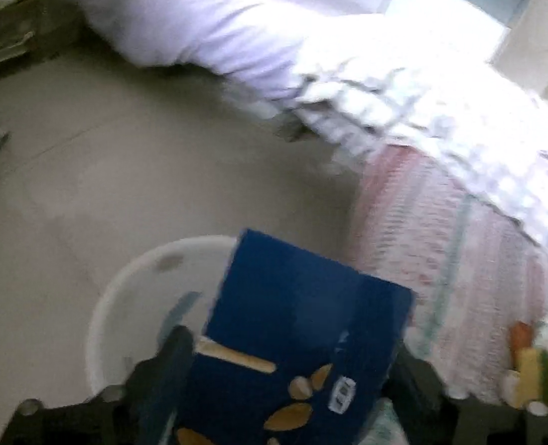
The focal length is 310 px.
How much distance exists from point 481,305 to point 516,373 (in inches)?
3.60

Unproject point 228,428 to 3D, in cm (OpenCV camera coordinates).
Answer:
(-1.7, 7.1, 9.0)

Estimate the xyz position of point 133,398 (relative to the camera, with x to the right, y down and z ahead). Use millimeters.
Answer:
(-38, 46, 66)

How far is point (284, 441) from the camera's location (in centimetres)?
8.9

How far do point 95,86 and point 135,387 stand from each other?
1146mm

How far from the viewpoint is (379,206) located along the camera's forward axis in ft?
1.118

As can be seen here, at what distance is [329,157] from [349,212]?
234 mm

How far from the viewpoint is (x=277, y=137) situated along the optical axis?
939 mm

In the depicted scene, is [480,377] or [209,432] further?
[480,377]

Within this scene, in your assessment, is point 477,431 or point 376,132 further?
point 376,132

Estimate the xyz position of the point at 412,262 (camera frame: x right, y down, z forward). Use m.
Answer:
(0.138, 0.038, 0.287)

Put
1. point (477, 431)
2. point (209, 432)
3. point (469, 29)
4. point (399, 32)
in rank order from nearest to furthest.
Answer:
point (477, 431)
point (209, 432)
point (399, 32)
point (469, 29)

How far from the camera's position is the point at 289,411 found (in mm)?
90

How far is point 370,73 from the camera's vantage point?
1.323 feet

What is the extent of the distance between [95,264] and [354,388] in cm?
55.9

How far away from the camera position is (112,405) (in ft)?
0.204

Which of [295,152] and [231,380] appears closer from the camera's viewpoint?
[231,380]

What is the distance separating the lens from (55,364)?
0.370 meters

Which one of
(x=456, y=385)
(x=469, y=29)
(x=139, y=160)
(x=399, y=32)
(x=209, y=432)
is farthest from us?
(x=469, y=29)

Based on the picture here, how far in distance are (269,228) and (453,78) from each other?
488mm

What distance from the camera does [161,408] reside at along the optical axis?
0.072 metres

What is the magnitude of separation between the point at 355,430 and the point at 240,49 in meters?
0.695

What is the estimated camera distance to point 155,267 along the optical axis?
22.5cm
